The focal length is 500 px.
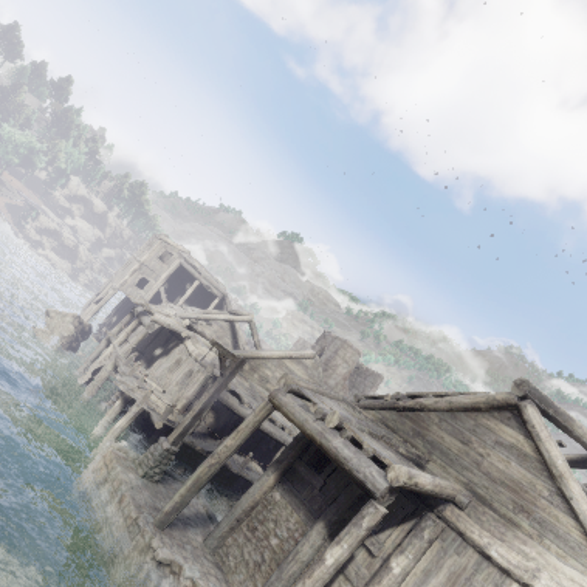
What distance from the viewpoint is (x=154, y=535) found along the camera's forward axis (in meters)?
11.9

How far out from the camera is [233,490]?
23295mm

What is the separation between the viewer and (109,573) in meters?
11.7

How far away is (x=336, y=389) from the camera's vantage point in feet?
137

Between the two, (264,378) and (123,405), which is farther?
(264,378)

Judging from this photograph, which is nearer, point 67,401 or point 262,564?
point 262,564

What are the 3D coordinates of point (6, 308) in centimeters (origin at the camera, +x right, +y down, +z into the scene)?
(-1726, 103, 2925)

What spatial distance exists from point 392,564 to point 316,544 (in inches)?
84.5

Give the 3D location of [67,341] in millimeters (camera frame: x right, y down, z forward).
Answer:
(-15023, 3289, 32203)

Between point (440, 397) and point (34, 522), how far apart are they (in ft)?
35.1

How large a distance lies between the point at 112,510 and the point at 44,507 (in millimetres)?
1739

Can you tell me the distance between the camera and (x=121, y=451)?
15377 mm

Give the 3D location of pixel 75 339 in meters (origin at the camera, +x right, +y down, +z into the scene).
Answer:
(-14.59, 3.21, 32.41)

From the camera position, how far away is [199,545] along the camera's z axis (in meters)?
13.5

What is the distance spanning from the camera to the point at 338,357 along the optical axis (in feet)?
137

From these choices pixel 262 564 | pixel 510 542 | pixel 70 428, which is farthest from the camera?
pixel 70 428

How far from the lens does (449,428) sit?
12.1m

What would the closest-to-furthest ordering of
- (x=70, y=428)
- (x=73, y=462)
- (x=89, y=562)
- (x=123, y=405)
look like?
1. (x=89, y=562)
2. (x=73, y=462)
3. (x=70, y=428)
4. (x=123, y=405)

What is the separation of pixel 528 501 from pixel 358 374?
38.6 meters

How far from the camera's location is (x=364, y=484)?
10.0m

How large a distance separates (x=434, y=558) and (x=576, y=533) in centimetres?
287

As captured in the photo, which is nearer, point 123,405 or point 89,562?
point 89,562

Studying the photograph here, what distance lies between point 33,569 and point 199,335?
56.6 ft
